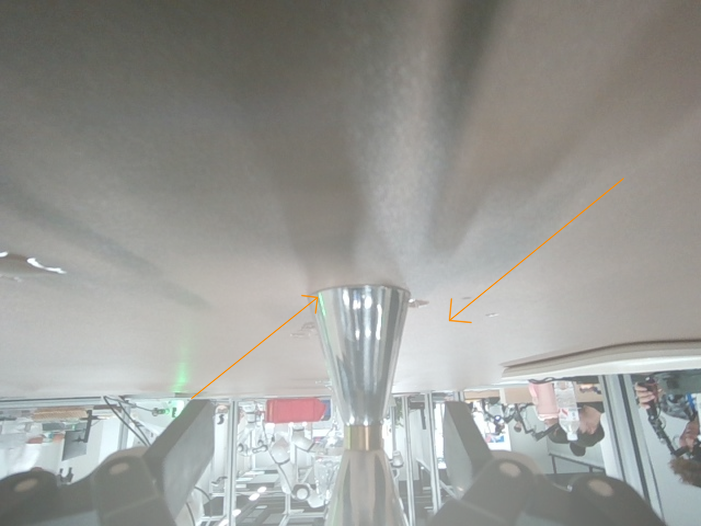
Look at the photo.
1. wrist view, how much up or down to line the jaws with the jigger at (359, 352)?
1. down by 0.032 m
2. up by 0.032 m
2
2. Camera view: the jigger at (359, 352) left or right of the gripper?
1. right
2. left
1
